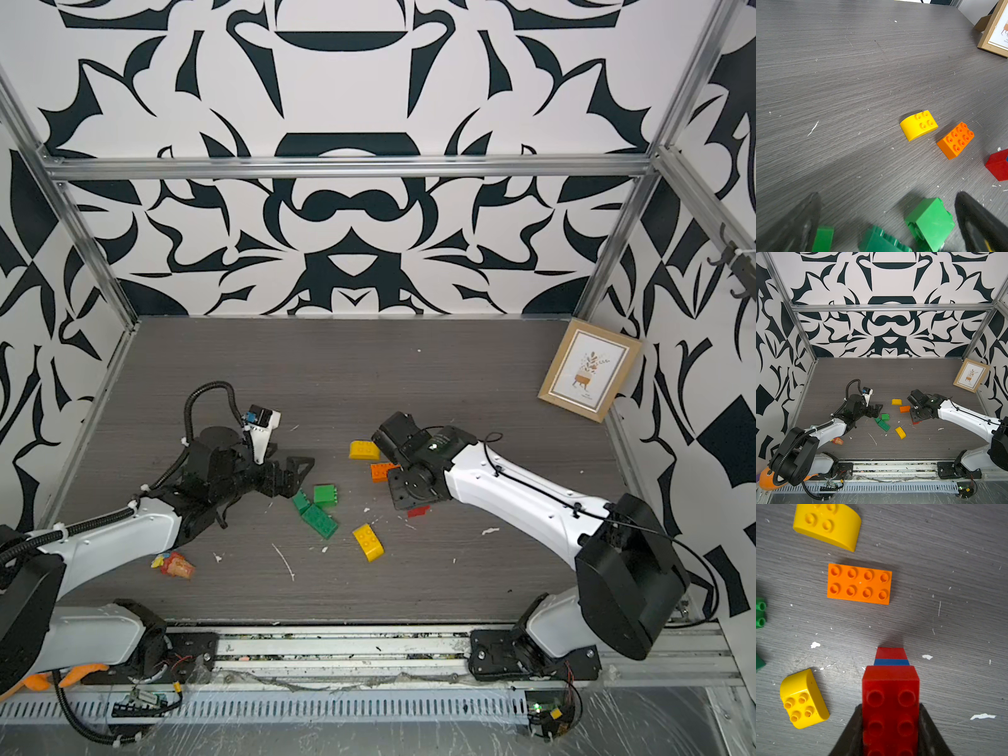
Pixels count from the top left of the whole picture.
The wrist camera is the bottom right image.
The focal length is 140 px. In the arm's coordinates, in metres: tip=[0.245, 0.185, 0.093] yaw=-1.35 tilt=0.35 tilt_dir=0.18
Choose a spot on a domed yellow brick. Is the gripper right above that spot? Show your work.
Domed yellow brick: pixel (827, 522)
Going straight down, the gripper lands at: (893, 710)
Offset right in the picture ~ -0.060 m
Offset up in the picture ~ 0.135 m
Picture right, in the arm's axes = (cos(yaw), sin(yaw)) = (cos(-1.35), sin(-1.35)) = (0.219, -0.976)
Picture up, in the arm's axes = (-sin(yaw), cos(yaw)) = (0.976, 0.219)
Move = offset right * picture right + offset up * picture up = -0.060 * (0.219, -0.976) + 0.135 * (0.976, 0.219) = (0.119, 0.088) m
Goal = tip + move = (0.245, 0.185) + (0.119, 0.088) = (0.364, 0.273) m
Distance to move = sqrt(0.119**2 + 0.088**2) = 0.148 m
Lined up (within 0.02 m)? 0.148 >= 0.02, so no
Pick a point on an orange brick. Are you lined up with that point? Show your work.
Orange brick: pixel (859, 584)
Going straight down, the gripper lands at: (893, 710)
Offset right in the picture ~ -0.033 m
Offset up in the picture ~ 0.085 m
Picture right, in the arm's axes = (cos(yaw), sin(yaw)) = (cos(-1.35), sin(-1.35)) = (0.219, -0.976)
Picture up, in the arm's axes = (-sin(yaw), cos(yaw)) = (0.976, 0.219)
Move = offset right * picture right + offset up * picture up = -0.033 * (0.219, -0.976) + 0.085 * (0.976, 0.219) = (0.076, 0.051) m
Goal = tip + move = (0.245, 0.185) + (0.076, 0.051) = (0.321, 0.236) m
Distance to move = sqrt(0.076**2 + 0.051**2) = 0.092 m
Lined up (within 0.02 m)? 0.092 >= 0.02, so no
